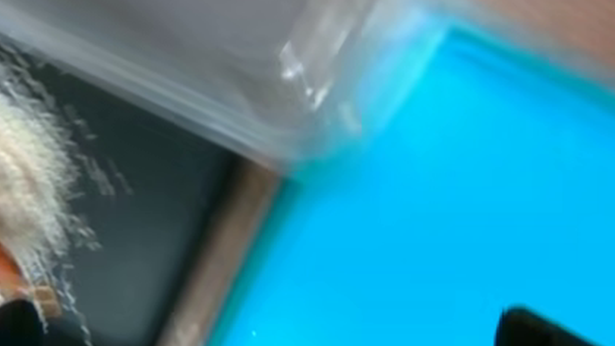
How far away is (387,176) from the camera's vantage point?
0.257 meters

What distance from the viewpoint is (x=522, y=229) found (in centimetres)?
27.3

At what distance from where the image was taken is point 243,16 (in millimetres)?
227

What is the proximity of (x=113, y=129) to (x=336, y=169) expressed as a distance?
4.59 inches

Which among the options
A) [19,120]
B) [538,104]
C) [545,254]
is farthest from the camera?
[545,254]

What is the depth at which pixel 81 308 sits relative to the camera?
0.259 m

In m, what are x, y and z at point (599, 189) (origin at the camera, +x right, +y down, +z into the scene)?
(0.159, 0.009, 0.272)

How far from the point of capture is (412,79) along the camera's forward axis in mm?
245

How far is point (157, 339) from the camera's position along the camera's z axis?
269mm

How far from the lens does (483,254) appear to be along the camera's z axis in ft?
0.901

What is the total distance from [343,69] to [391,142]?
4.7 centimetres

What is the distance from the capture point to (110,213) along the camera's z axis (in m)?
0.247

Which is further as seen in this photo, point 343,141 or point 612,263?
point 612,263

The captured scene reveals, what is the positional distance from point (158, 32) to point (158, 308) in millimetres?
150

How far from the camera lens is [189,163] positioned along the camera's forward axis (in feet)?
0.801

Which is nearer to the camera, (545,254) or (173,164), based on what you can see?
(173,164)

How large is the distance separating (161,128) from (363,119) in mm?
104

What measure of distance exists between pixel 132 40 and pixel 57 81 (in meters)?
0.043

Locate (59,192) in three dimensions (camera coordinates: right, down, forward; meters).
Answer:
(-0.130, 0.010, 0.240)

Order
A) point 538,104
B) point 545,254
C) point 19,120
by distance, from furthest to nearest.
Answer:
point 545,254 > point 538,104 > point 19,120

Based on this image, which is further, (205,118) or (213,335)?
(213,335)

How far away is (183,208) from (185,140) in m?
0.037

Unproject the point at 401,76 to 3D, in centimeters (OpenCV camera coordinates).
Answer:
(4.7, -4.9, 24.3)
